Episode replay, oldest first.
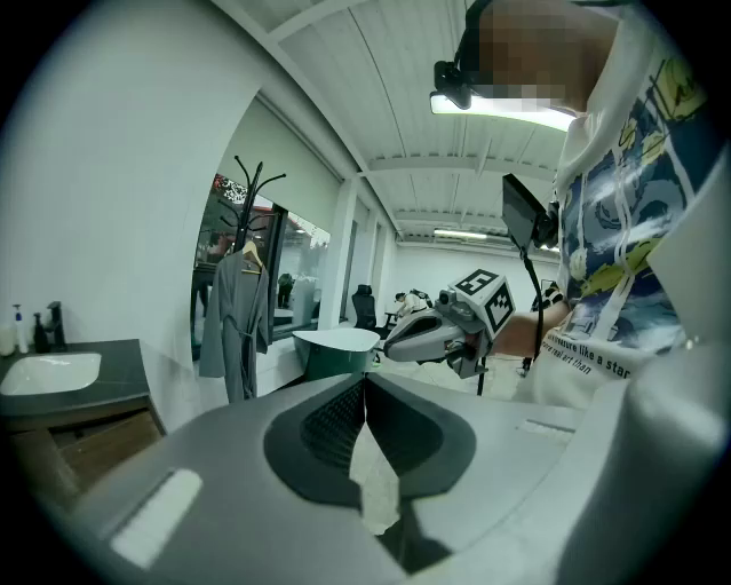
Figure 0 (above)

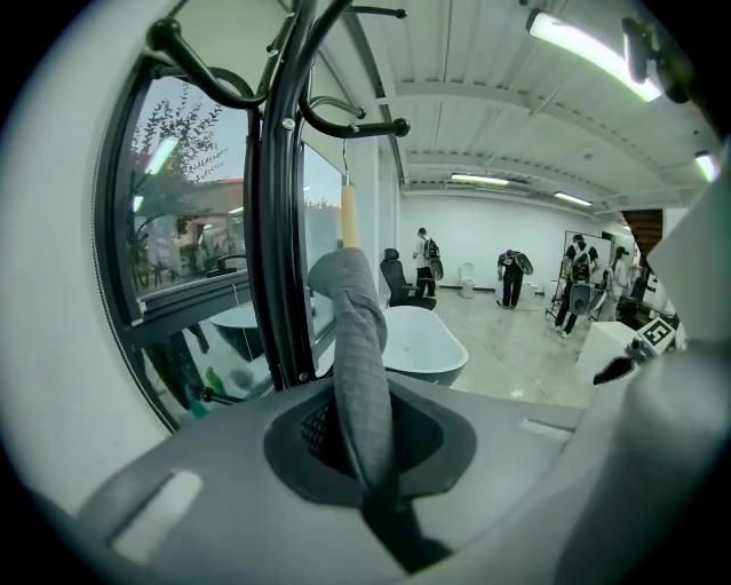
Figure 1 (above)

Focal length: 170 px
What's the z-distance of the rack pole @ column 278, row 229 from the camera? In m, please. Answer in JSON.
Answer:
{"answer_m": 0.137}
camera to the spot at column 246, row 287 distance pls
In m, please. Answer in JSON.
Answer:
{"answer_m": 0.587}
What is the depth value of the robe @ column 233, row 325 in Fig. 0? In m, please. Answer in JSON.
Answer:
{"answer_m": 0.671}
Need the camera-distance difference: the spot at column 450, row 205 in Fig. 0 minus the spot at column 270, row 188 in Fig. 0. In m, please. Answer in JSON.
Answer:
{"answer_m": 1.770}
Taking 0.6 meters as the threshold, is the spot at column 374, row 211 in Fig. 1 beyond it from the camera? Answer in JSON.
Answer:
{"answer": true}
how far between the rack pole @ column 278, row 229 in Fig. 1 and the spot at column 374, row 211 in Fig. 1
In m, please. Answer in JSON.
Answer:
{"answer_m": 1.468}
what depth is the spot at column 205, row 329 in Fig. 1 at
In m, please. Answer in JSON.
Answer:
{"answer_m": 0.460}
